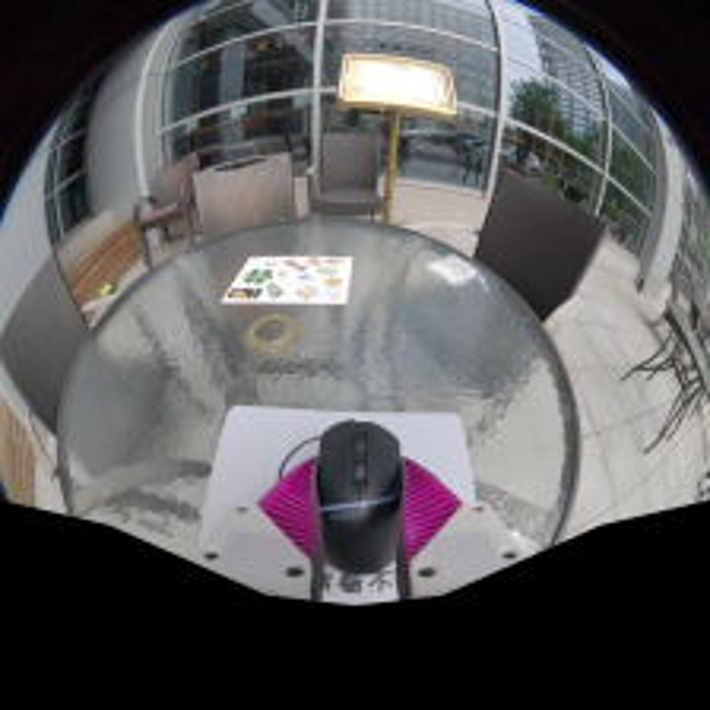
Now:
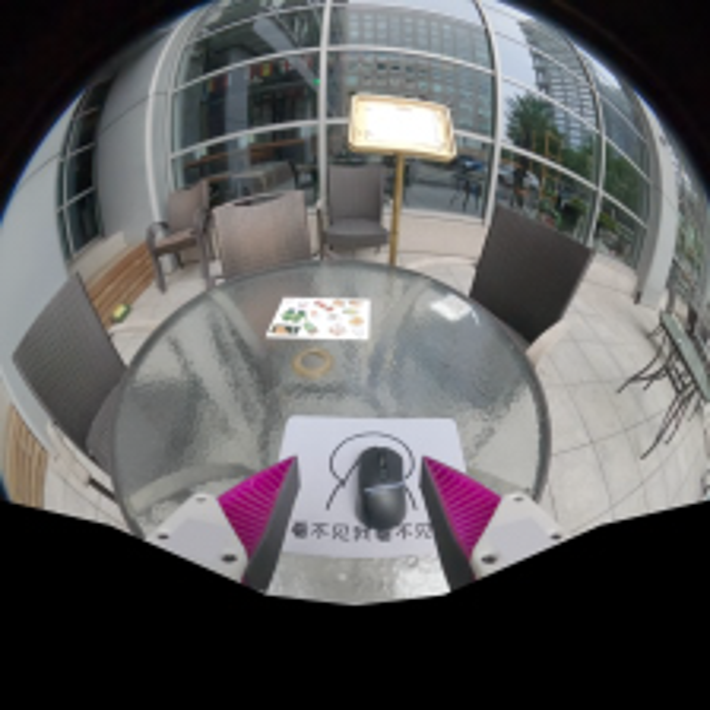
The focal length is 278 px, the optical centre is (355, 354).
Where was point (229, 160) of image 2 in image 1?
[222, 131]
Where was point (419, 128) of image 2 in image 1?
[417, 86]
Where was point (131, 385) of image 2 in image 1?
[84, 364]
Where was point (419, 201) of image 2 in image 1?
[418, 174]
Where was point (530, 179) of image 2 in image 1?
[532, 160]
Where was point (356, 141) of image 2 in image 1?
[347, 96]
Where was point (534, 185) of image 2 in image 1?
[535, 166]
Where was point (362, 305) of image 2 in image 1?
[342, 264]
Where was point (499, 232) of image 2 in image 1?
[504, 197]
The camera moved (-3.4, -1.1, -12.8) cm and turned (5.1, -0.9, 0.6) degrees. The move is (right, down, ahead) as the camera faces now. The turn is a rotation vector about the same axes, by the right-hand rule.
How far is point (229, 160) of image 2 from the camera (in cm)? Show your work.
Same point in image 1: (222, 131)
Lens distortion: too large to triangulate
Depth ≈ 222.7 cm
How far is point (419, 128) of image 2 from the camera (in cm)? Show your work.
Same point in image 1: (417, 86)
Lens distortion: too large to triangulate
Depth ≈ 82.6 cm
